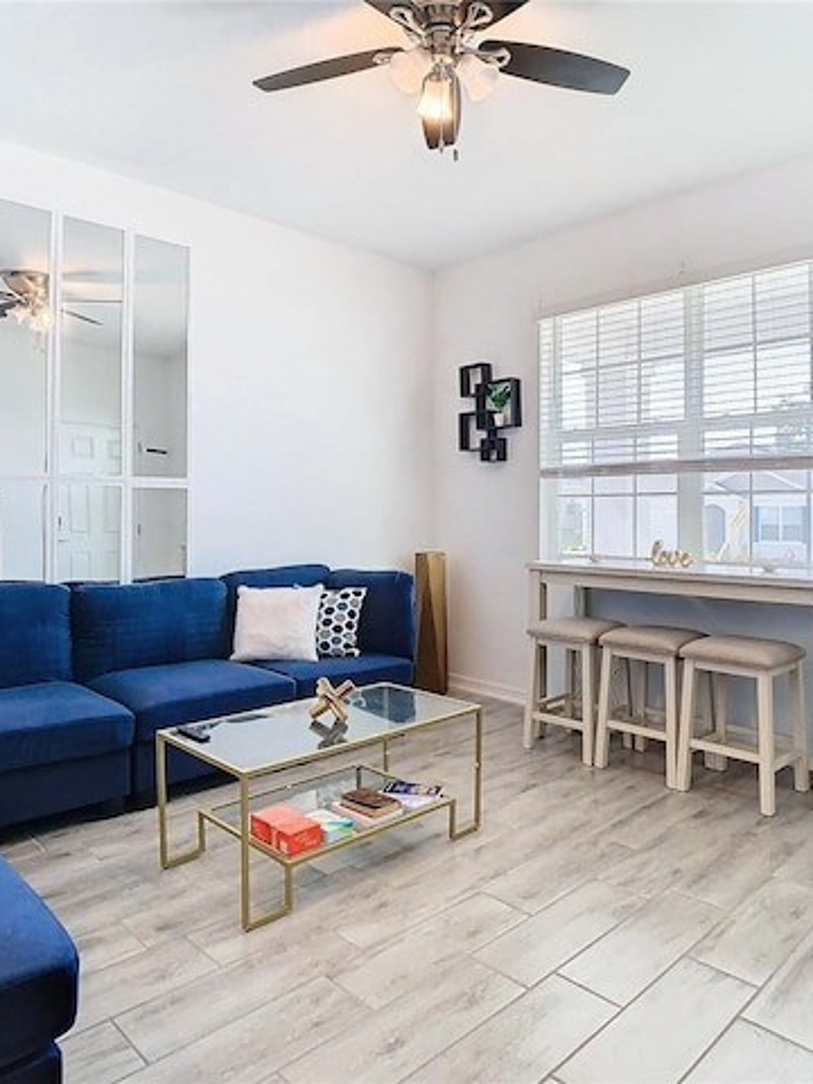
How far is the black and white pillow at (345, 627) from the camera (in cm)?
381.6
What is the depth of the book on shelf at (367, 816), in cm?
227.9
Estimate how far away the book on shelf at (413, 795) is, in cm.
245.1
